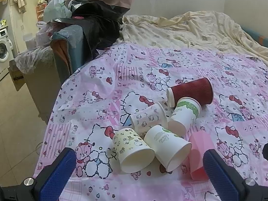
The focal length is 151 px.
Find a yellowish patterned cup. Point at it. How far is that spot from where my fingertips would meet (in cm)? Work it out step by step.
Where the fingertips would meet: at (138, 145), depth ≈ 13.1 cm
Yellowish patterned cup: at (132, 152), depth ≈ 24.8 cm
Ahead = object depth − fingertip depth = 24.8 − 13.1 = 11.7 cm
Right of the fingertips ≈ -1.2 cm
Down from the fingertips ≈ 4.4 cm
Total distance = √(ahead² + right² + down²) = √(11.7² + (-1.2)² + 4.4²) = 12.6 cm
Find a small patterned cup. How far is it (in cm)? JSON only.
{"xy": [150, 117], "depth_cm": 32.5}
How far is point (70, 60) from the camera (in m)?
0.467
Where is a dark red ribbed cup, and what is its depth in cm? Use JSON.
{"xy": [191, 94], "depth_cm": 40.6}
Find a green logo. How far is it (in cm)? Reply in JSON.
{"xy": [168, 148], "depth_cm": 26.1}
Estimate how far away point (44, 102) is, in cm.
80.4
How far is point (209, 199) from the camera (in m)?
0.232
